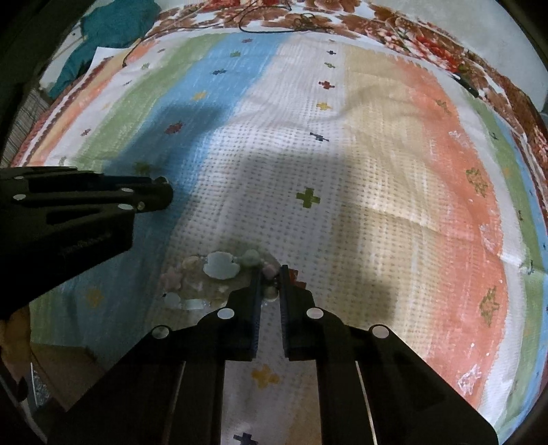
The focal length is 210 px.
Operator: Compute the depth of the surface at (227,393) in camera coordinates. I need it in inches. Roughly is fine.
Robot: around 4 inches
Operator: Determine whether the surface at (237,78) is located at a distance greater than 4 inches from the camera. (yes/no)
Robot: yes
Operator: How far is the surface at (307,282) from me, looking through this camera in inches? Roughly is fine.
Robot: around 5 inches
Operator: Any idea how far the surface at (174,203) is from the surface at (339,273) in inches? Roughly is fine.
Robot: around 5 inches
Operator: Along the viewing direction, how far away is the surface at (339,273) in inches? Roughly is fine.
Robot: around 5 inches
